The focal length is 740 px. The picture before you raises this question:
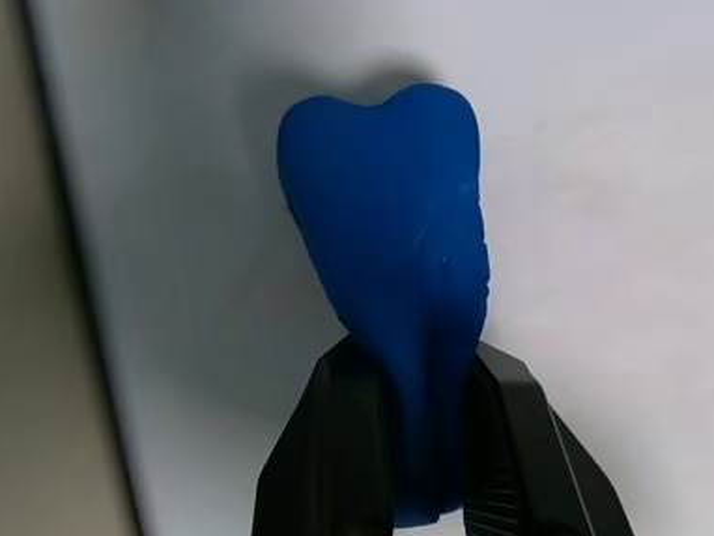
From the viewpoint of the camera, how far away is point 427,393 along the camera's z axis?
0.375ft

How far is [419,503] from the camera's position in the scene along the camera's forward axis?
113mm

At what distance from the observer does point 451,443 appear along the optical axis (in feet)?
0.37

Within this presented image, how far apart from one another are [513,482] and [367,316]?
0.04 metres

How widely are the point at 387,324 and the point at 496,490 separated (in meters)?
0.03

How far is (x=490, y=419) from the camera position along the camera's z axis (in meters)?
0.11

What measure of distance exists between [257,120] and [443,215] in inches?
1.98

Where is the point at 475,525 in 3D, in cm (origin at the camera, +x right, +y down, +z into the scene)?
(1.8, 3.9, 10.8)

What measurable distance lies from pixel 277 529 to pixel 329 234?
0.05m

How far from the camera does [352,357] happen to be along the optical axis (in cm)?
11.5

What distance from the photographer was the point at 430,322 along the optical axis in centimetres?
11.5

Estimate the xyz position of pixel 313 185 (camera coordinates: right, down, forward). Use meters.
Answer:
(-0.007, -0.013, 0.118)

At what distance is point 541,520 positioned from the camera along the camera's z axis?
3.37 inches

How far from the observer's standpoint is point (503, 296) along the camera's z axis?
153 mm

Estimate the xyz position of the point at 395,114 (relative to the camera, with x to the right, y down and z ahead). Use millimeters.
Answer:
(6, -24, 119)

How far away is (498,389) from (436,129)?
1.67 inches

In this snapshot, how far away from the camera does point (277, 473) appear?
0.09 m
